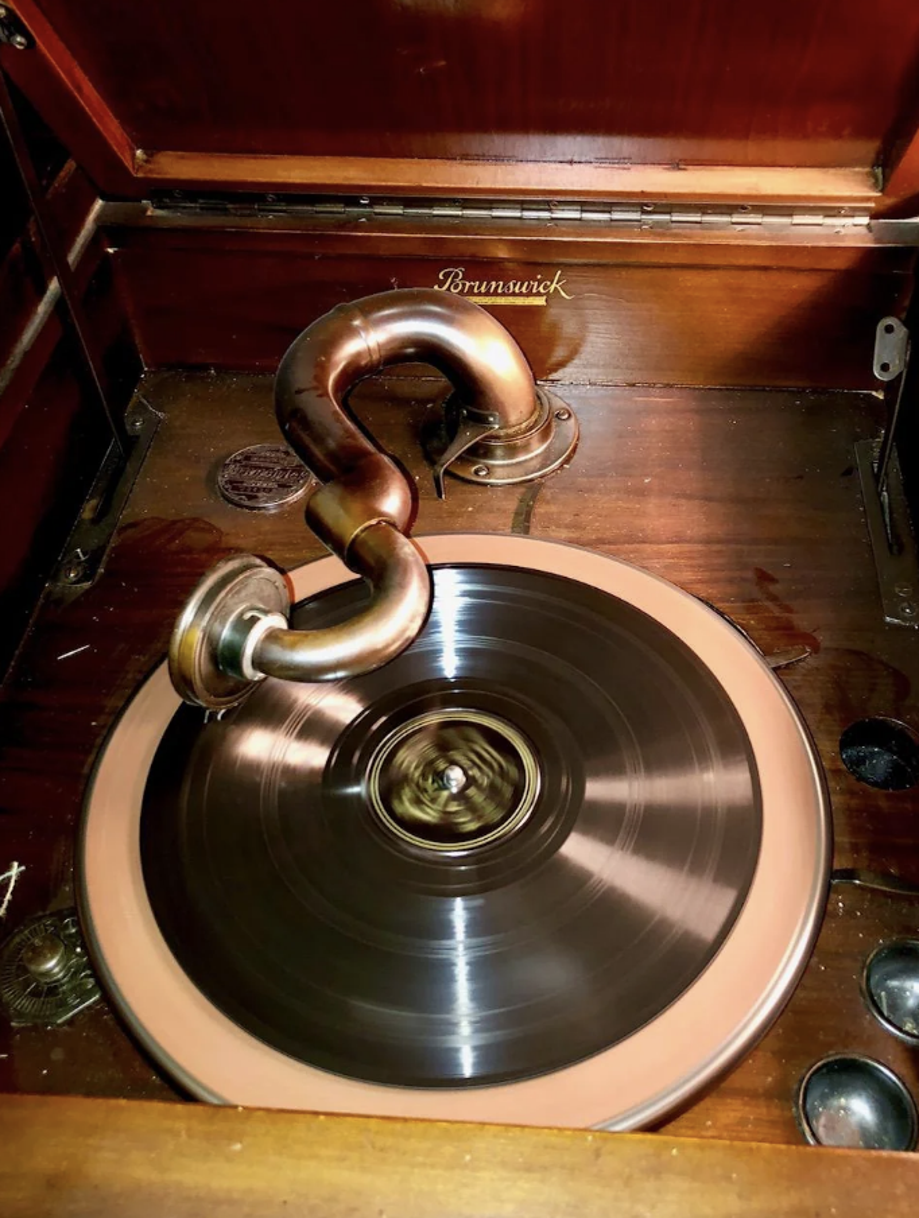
1. Is it the turntable rim or the gramophone horn tube at (364, 491) that's farther from the camera?
the gramophone horn tube
2. Can you tell how far the turntable platter is from the camera?
approximately 665 mm
3. Report the depth value at the brass hinge plate.
approximately 795 mm
